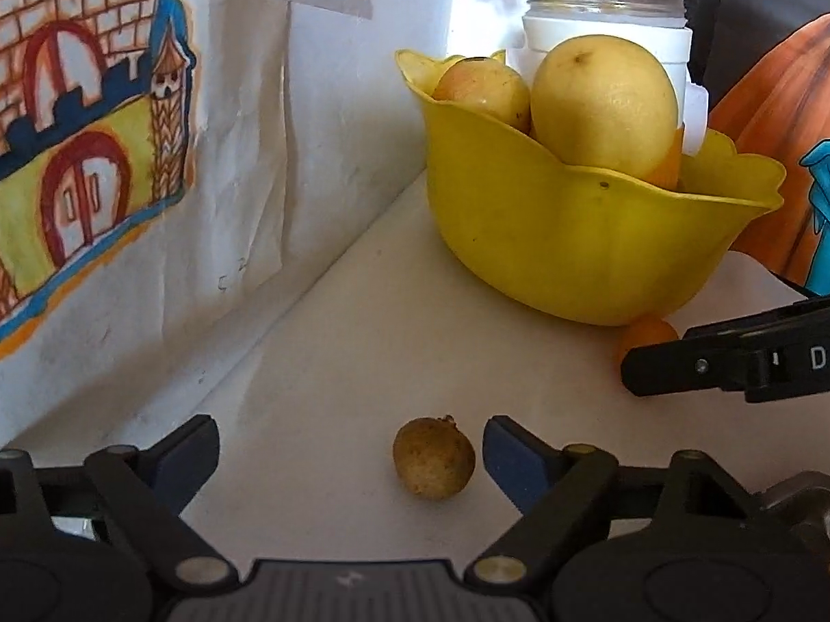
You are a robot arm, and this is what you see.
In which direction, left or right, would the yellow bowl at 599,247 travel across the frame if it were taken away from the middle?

right

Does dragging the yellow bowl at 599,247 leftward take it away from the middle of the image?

no

